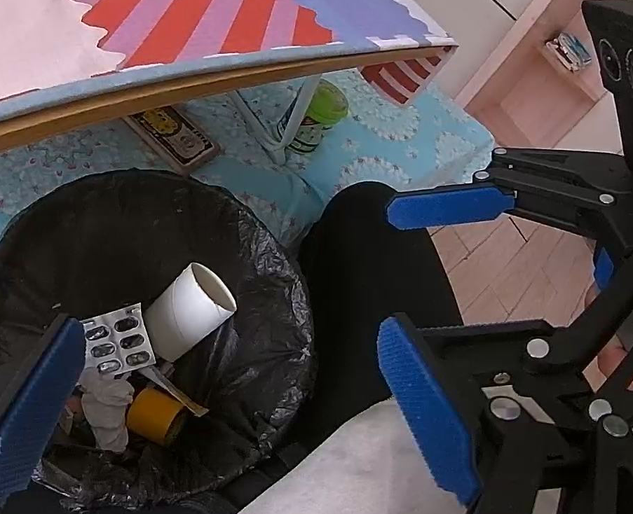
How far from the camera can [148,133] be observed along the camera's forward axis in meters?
0.487

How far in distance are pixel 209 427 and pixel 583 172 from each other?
0.318m

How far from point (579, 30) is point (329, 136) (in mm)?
1710

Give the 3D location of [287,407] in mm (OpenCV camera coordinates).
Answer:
(-17, 104, 286)

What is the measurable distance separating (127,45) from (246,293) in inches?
8.42

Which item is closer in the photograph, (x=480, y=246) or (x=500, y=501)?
(x=500, y=501)

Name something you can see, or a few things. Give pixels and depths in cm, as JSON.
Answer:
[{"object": "black-lined trash bin", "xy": [278, 260], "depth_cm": 32.2}, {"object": "green-lidded cup", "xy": [316, 120], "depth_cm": 55.4}, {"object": "yellow tape roll", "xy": [155, 415], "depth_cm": 34.2}, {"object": "white paper tube", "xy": [191, 309], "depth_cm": 35.7}, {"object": "flat box", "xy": [172, 139], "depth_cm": 50.3}, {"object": "blister pack", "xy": [117, 345], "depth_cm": 35.7}]

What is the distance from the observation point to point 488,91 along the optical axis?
167.2 centimetres

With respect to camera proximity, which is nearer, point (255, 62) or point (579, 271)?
point (255, 62)

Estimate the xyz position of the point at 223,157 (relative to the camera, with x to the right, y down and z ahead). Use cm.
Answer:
(-11.9, -13.0, 54.0)

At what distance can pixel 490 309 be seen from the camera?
1344mm

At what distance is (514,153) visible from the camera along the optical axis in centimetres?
19.4

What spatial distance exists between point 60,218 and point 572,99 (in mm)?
2094

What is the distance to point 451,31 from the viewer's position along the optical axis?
5.235ft

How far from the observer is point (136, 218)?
1.009 feet

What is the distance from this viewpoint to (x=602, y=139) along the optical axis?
1.641 meters

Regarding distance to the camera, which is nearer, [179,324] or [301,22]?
[301,22]

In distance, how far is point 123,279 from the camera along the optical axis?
13.78 inches
